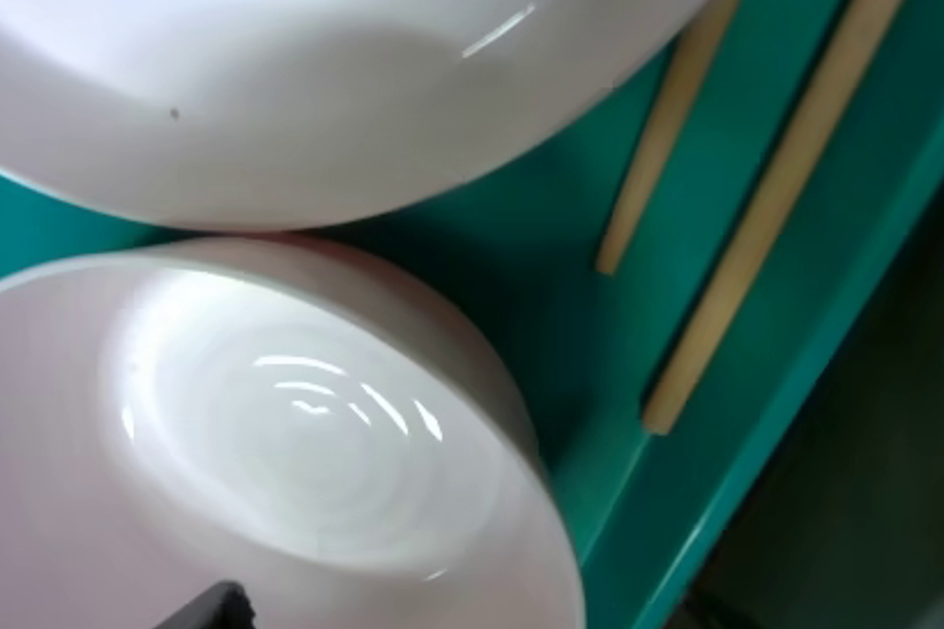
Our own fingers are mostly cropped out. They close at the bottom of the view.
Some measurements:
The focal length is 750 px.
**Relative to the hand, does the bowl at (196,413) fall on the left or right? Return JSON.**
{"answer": "left"}

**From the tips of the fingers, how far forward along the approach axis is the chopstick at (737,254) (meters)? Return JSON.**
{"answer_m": 0.054}

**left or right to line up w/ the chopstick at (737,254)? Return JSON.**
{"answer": "right"}

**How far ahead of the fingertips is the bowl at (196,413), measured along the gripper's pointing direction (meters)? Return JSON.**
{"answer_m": 0.071}

